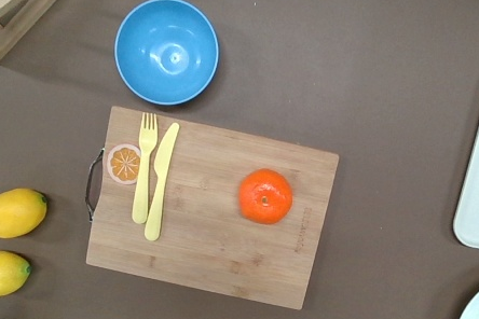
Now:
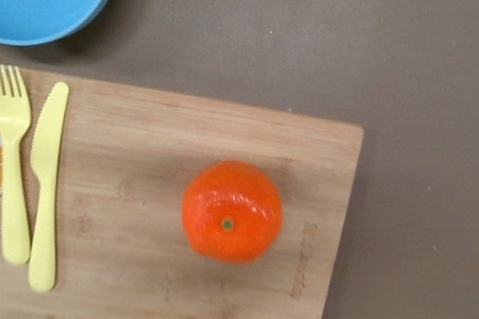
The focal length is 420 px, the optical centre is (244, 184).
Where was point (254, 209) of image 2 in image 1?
[278, 194]
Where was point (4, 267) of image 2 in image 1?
[131, 226]
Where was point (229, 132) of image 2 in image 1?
[264, 154]
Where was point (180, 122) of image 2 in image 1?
[238, 147]
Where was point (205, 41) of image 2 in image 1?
[254, 104]
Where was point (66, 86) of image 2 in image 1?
[178, 125]
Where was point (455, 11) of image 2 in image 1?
[391, 94]
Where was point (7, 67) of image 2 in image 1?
[147, 113]
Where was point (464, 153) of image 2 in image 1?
[397, 172]
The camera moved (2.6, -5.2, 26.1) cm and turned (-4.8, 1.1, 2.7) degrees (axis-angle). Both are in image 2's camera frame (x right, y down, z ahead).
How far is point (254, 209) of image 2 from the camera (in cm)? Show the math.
In image 1: (278, 194)
Lens distortion: small
Corrected for the turn = (278, 194) rotated by (4.8, -1.1, -2.7) degrees = (270, 157)
Shift in y = 157 − 209 = -52 px
Pixels from centre = 157 − 184 = -27 px
Depth = (focal length × move down − pixels from centre × move ahead) / shift = (420 × (-5.2) − (-27) × 26.1) / (-52) = (-2184 − (-704.7)) / (-52) = -1479.3 / (-52) = 28.4 cm
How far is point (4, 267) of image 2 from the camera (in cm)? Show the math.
In image 1: (131, 226)
Lens distortion: small
Corrected for the turn = (131, 226) rotated by (4.8, -1.1, -2.7) degrees = (124, 196)
Shift in x = 124 − 4 = 120 px
Pixels from centre = 124 − 244 = -120 px
Depth = (focal length × move right − pixels from centre × move ahead) / shift = (420 × 2.6 − (-120) × 26.1) / 120 = (1092 − (-3132)) / 120 = 4224 / 120 = 35.2 cm
